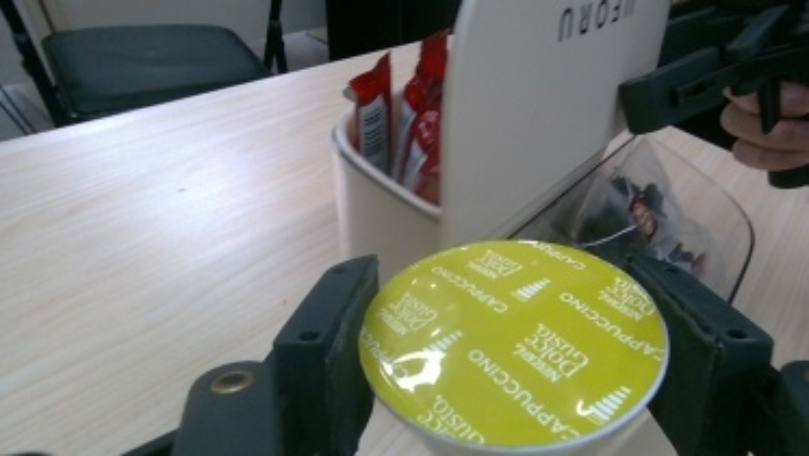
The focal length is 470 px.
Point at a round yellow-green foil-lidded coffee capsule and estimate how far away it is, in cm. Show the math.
Pixel: (515, 331)
Opposite edges: (361, 344), (666, 344)
Apparent size = 666 - 361 = 305 px
Physical size ≈ 4.7 cm
Depth = focal length × physical size / apparent size = 470 × 4.7 / 305 = 7.2 cm
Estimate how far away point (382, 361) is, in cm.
7.0
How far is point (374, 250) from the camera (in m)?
0.179
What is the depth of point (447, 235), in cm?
13.9
